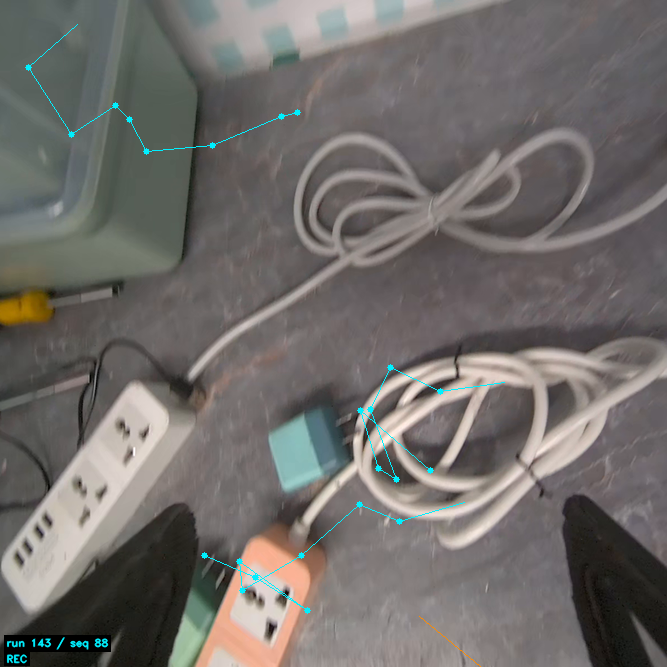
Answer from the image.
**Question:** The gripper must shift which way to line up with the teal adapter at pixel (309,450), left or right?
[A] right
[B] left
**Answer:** B

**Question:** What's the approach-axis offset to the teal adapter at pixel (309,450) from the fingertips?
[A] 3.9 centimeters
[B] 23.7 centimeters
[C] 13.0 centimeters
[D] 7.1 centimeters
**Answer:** C

